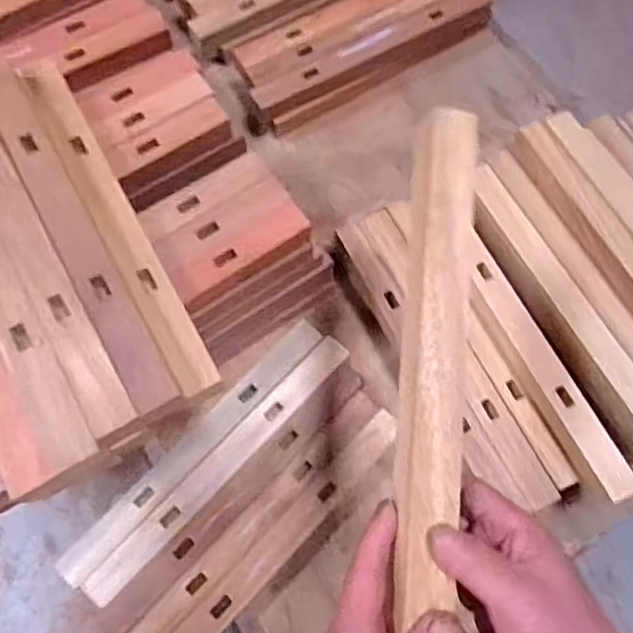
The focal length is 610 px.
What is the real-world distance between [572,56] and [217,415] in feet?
5.875

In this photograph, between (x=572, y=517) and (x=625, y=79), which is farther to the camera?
(x=625, y=79)

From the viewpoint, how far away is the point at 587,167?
1.961 feet

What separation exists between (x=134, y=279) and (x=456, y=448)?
0.257 metres

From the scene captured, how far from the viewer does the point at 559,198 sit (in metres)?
0.590

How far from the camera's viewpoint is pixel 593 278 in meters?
0.575

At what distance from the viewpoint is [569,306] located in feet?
1.878

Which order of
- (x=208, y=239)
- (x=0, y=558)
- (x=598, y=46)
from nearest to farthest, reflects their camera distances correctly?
(x=208, y=239), (x=0, y=558), (x=598, y=46)

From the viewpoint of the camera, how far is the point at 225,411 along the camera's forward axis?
0.595m

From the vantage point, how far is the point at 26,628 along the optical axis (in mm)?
1184

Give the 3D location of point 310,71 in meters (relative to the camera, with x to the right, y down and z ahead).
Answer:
(-0.007, -0.282, 0.696)

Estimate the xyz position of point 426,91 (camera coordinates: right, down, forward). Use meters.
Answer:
(0.140, -0.288, 0.777)

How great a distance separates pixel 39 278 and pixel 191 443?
235 millimetres

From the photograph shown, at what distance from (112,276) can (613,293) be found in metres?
0.443

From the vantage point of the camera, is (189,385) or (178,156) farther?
(178,156)

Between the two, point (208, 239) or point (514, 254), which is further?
point (514, 254)

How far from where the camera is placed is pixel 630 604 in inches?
50.20

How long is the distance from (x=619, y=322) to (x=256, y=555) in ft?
1.297

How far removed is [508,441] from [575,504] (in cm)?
10.8

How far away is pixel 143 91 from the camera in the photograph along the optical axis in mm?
547

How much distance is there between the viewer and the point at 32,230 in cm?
43.0

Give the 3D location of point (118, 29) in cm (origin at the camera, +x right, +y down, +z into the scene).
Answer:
(-19.8, -28.8, 60.4)

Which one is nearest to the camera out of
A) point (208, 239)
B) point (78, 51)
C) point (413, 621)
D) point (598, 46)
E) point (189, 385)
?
point (413, 621)
